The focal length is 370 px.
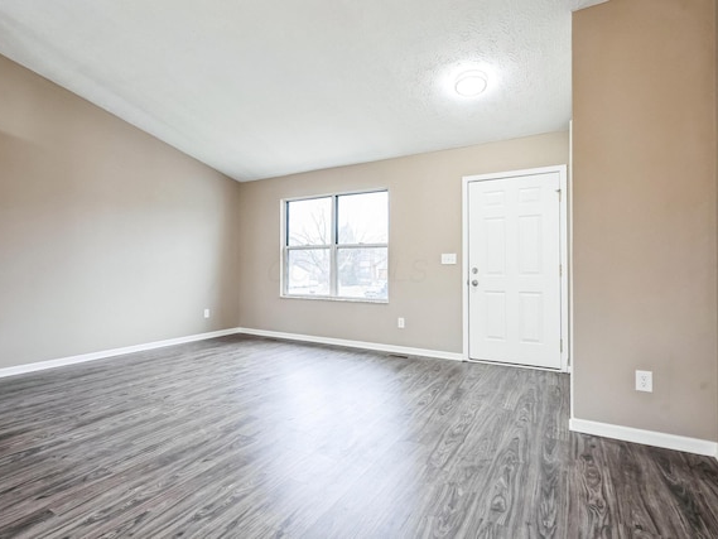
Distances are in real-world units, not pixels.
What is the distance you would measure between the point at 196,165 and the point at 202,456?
4.36 m

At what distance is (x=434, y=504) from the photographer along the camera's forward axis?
160 centimetres

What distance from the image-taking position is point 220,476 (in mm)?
1788

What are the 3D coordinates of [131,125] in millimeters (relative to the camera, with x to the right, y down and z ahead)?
(-2764, -1748, 4436)

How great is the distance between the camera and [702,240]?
7.04 feet

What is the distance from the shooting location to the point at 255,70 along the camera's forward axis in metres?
3.27

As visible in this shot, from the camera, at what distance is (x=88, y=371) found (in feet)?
11.8

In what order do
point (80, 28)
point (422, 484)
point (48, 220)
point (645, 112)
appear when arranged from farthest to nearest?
point (48, 220), point (80, 28), point (645, 112), point (422, 484)

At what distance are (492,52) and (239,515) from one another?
326cm

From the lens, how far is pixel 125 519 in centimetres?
145

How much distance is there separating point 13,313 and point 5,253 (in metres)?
0.58

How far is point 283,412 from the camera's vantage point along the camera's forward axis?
2.64 m

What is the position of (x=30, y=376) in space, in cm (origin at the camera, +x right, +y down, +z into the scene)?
(-310, 101, 341)

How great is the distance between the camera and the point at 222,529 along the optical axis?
4.62ft

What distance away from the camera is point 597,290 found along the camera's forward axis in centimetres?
237

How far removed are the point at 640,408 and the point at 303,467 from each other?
198 cm

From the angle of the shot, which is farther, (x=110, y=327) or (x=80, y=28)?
(x=110, y=327)

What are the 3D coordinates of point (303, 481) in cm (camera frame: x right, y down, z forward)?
(-26, 100, 175)

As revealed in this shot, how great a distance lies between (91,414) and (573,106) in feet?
12.6

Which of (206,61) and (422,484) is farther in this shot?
(206,61)

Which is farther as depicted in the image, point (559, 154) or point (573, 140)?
point (559, 154)

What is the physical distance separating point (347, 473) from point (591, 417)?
5.22ft

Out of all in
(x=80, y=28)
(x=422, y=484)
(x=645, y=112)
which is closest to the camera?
(x=422, y=484)
